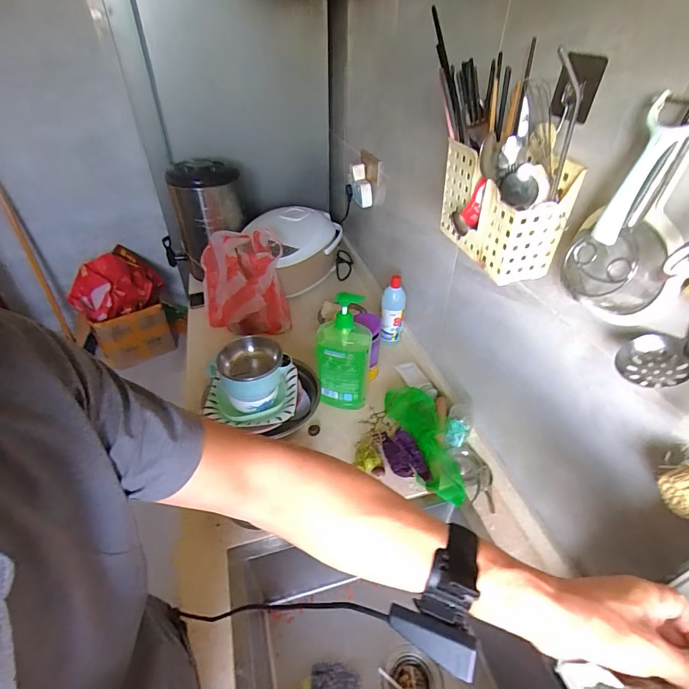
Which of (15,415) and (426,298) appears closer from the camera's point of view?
(15,415)

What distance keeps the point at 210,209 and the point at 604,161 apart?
1.024 meters

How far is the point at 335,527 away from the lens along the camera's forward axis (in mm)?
324

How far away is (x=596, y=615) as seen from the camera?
0.891 feet

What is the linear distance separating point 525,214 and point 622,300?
141mm

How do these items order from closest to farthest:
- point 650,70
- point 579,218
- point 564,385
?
point 650,70, point 579,218, point 564,385

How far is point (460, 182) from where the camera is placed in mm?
543

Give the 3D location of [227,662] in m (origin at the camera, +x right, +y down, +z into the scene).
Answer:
(-0.163, 0.444, 0.539)

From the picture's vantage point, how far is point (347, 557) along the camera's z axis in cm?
33.0

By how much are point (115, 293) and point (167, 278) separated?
12.82 inches

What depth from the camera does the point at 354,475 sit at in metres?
0.338

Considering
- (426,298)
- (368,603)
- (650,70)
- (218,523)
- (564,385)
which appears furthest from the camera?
(426,298)

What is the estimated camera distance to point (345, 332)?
2.592 ft

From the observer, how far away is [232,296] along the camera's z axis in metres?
1.056

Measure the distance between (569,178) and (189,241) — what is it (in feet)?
3.676

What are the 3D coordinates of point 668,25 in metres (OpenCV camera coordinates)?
(0.293, -0.288, 0.350)

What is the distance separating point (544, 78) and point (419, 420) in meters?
0.618

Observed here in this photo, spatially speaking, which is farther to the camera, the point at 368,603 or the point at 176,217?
the point at 176,217

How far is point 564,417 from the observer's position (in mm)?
601

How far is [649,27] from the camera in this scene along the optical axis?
0.367 meters

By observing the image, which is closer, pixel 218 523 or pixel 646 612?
pixel 646 612

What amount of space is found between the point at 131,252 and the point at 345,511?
7.593 ft

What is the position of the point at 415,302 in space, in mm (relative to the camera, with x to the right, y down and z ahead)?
(197, -115, 1068)
